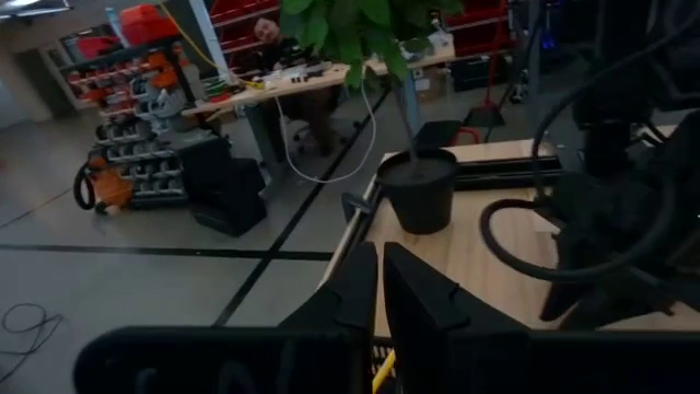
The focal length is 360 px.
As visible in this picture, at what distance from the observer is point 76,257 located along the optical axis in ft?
8.789

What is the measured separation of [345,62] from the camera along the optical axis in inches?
14.59

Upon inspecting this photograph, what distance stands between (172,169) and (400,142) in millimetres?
1889

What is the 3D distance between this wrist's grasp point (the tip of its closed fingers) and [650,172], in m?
0.260

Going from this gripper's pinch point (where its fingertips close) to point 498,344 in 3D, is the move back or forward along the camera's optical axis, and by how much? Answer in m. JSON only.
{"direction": "back", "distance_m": 0.067}

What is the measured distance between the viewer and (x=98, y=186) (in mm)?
3229

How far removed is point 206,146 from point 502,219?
1.951 m

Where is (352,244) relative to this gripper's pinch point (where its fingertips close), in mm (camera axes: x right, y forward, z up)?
(-10, 425, -47)

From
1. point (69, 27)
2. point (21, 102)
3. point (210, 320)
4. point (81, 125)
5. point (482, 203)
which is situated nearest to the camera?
point (482, 203)

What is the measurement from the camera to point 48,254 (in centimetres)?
284.6

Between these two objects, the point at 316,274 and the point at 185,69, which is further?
the point at 185,69

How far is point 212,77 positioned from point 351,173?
51.44 inches

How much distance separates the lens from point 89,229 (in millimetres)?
3109

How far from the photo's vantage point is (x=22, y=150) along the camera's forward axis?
4909mm

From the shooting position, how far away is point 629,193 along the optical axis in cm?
23.9

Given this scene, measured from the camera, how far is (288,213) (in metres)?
2.505

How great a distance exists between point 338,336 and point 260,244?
229.6cm

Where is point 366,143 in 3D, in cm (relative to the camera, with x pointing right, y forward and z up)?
(13.5, 327.4, 52.3)

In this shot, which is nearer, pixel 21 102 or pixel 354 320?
pixel 354 320

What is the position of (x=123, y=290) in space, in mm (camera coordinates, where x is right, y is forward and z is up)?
(-1405, 2152, -551)

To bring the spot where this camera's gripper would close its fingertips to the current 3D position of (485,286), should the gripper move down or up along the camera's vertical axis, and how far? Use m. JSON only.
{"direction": "down", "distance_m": 0.085}

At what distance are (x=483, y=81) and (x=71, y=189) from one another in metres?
4.691

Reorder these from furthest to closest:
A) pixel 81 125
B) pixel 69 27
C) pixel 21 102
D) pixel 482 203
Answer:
1. pixel 81 125
2. pixel 21 102
3. pixel 69 27
4. pixel 482 203

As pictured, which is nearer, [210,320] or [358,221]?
[358,221]

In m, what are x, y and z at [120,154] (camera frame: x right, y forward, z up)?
(-1.917, 2.909, 0.379)

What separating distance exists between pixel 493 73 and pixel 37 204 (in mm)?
4957

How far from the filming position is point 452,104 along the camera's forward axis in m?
3.488
